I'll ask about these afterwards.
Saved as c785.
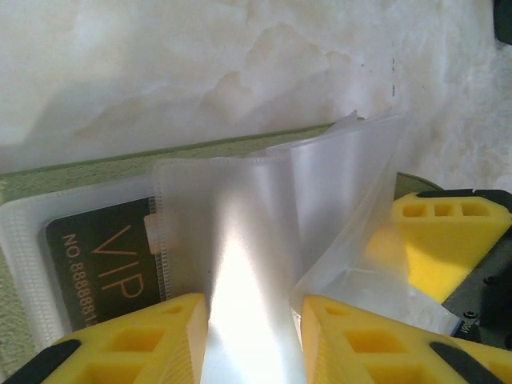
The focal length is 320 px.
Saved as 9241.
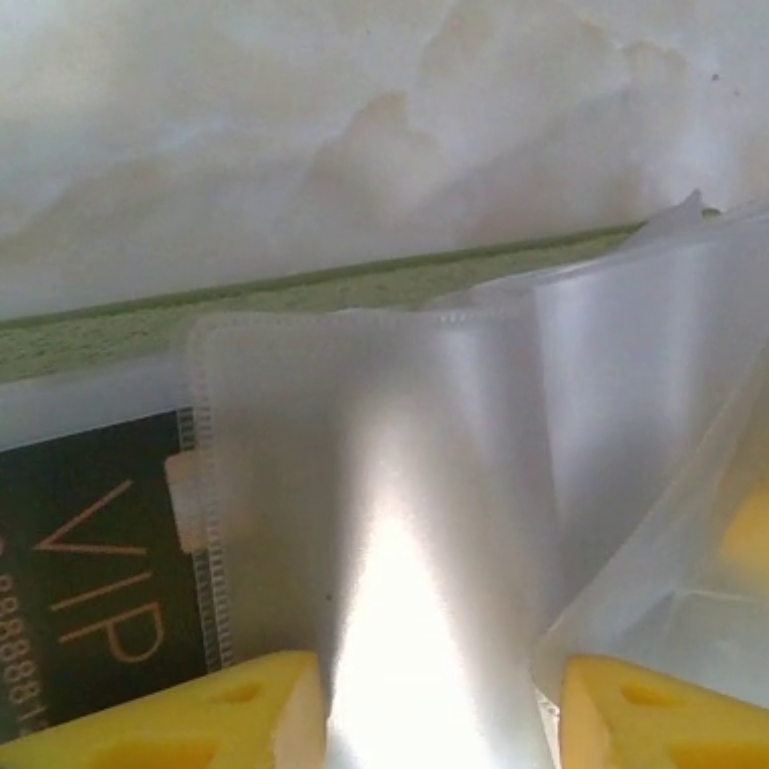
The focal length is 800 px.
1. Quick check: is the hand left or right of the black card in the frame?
right
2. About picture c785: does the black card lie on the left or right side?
left
